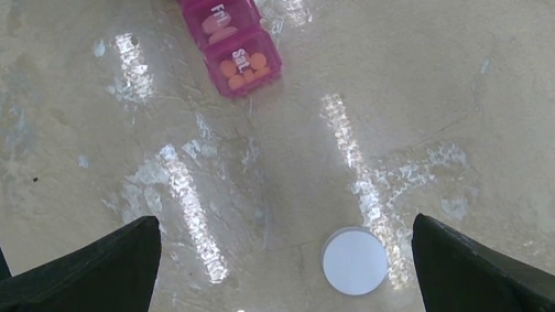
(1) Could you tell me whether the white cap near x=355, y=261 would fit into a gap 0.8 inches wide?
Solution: No.
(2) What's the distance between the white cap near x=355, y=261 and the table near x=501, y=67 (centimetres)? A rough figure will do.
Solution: Around 15 centimetres.
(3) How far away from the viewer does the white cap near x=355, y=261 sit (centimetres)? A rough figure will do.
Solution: The depth is 26 centimetres.
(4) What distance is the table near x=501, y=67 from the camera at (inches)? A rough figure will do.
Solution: Its depth is about 10 inches.
